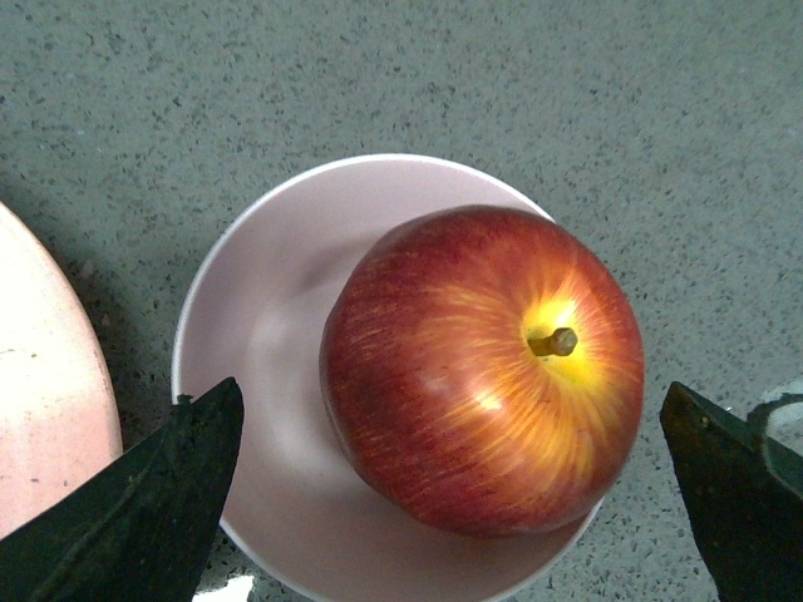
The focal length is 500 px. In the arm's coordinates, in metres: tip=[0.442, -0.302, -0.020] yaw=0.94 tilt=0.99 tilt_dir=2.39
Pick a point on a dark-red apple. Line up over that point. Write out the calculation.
Dark-red apple: at (483, 369)
Going straight down, the gripper lands at: (451, 399)
Gap right in the image: about 0.003 m
Gap up in the image: about 0.004 m
Image right, in the arm's axes = (cos(yaw), sin(yaw)) = (cos(0.94), sin(0.94)) = (0.590, 0.808)
Image up, in the arm's axes = (-sin(yaw), cos(yaw)) = (-0.808, 0.590)
Move = gap right * image right + gap up * image up = 0.003 * (0.590, 0.808) + 0.004 * (-0.808, 0.590) = (-0.001, 0.005) m
New position = tip + move = (0.442, -0.302) + (-0.001, 0.005) = (0.441, -0.297) m
Length of the move = sqrt((-0.001)^2 + 0.005^2) = 0.005 m
Lined up to begin with (within 0.02 m)? 0.005 < 0.02, so yes
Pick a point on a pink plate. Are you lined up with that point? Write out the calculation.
Pink plate: at (44, 401)
Going straight down, the gripper lands at: (451, 399)
Gap right in the image: about -0.096 m
Gap up in the image: about 0.006 m
Image right, in the arm's axes = (cos(yaw), sin(yaw)) = (cos(0.94), sin(0.94)) = (0.590, 0.808)
Image up, in the arm's axes = (-sin(yaw), cos(yaw)) = (-0.808, 0.590)
Move = gap right * image right + gap up * image up = -0.096 * (0.590, 0.808) + 0.006 * (-0.808, 0.590) = (-0.061, -0.074) m
New position = tip + move = (0.442, -0.302) + (-0.061, -0.074) = (0.381, -0.376) m
Length of the move = sqrt((-0.061)^2 + (-0.074)^2) = 0.096 m
Lined up (within 0.02 m)? 0.096 >= 0.02, so no
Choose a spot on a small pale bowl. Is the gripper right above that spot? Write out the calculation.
Small pale bowl: at (257, 315)
Going straight down, the gripper lands at: (451, 399)
Gap right in the image: about -0.045 m
Gap up in the image: about 0.034 m
Image right, in the arm's axes = (cos(yaw), sin(yaw)) = (cos(0.94), sin(0.94)) = (0.590, 0.808)
Image up, in the arm's axes = (-sin(yaw), cos(yaw)) = (-0.808, 0.590)
Move = gap right * image right + gap up * image up = -0.045 * (0.590, 0.808) + 0.034 * (-0.808, 0.590) = (-0.054, -0.016) m
New position = tip + move = (0.442, -0.302) + (-0.054, -0.016) = (0.388, -0.318) m
Length of the move = sqrt((-0.054)^2 + (-0.016)^2) = 0.056 m
Lined up (within 0.02 m)? 0.056 >= 0.02, so no
